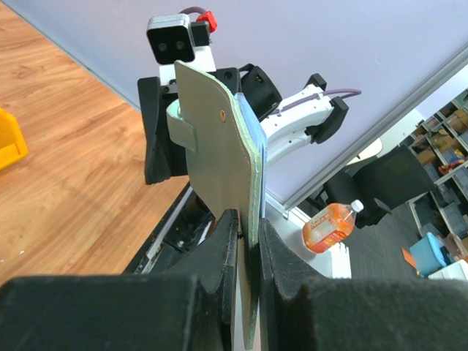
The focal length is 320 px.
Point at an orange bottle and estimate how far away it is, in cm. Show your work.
Location: (329, 227)
Opposite edges: (305, 245), (361, 203)
Size in pixels = sqrt((361 - 305)**2 + (245 - 203)**2) = 70 px
True size ~ 20.6 cm
Depth = focal length * true size / size in pixels = 320 * 20.6 / 70 = 94.2 cm
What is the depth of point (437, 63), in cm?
73.6
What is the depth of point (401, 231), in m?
4.20
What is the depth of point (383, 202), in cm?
236.2
